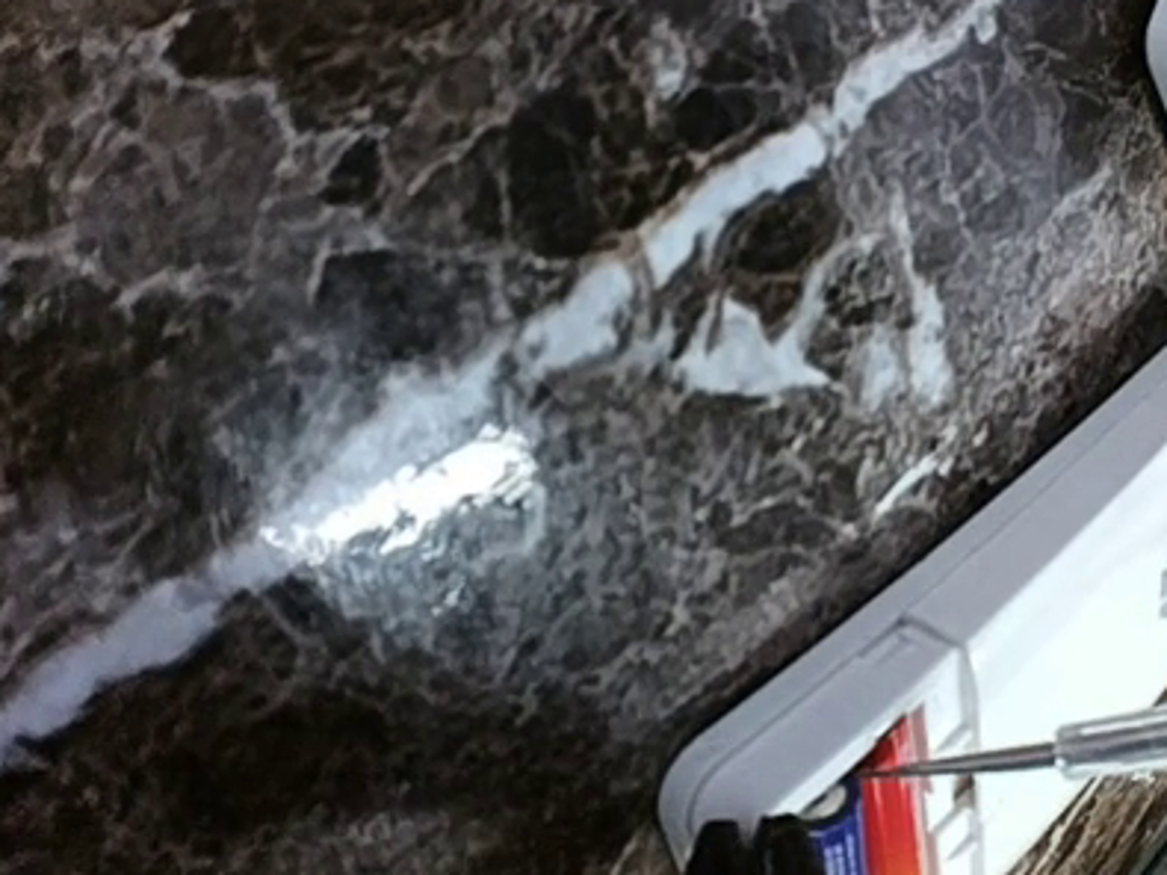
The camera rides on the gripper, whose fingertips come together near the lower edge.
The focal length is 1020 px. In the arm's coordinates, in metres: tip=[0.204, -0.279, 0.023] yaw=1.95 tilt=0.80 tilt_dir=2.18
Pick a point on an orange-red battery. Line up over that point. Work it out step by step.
Orange-red battery: at (890, 802)
Spot straight below the gripper: (675, 804)
Gap right in the image ≈ 0.020 m
Gap up in the image ≈ -0.004 m
Image right, in the arm's axes = (cos(yaw), sin(yaw)) = (cos(1.95), sin(1.95)) = (-0.370, 0.929)
Image up, in the arm's axes = (-sin(yaw), cos(yaw)) = (-0.929, -0.370)
Move = gap right × image right + gap up × image up = 0.020 × (-0.370, 0.929) + (-0.004) × (-0.929, -0.370) = (-0.004, 0.020) m
Target = tip + move = (0.204, -0.279) + (-0.004, 0.020) = (0.200, -0.259) m
Length of the move = √((-0.004)² + 0.020²) = 0.02040 m
Lined up before moving (within 0.02 m)? 0.02040 ≥ 0.02, so no
